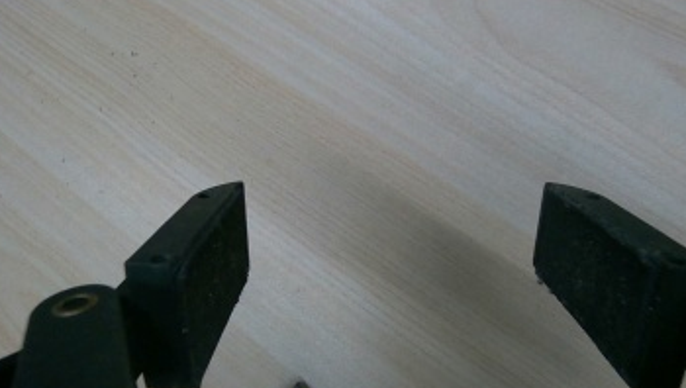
Depth reading at the spot at pixel (x=63, y=110)?
18 centimetres
How far off is the spot at pixel (x=293, y=322) from whoever took this picture?
15 centimetres
I need to know which is nearer the camera, the spot at pixel (x=385, y=204) or the spot at pixel (x=16, y=106).
the spot at pixel (x=385, y=204)
6 centimetres — is the spot at pixel (x=379, y=377) closer than that to the camera? (yes/no)
no
What's the camera's distance to the spot at pixel (x=383, y=328)?
14 centimetres
What's the distance between the spot at pixel (x=385, y=204) and the spot at pixel (x=63, y=110)?
14 centimetres
How far away does the spot at pixel (x=351, y=138) sit from the point where this was shot?
15 centimetres
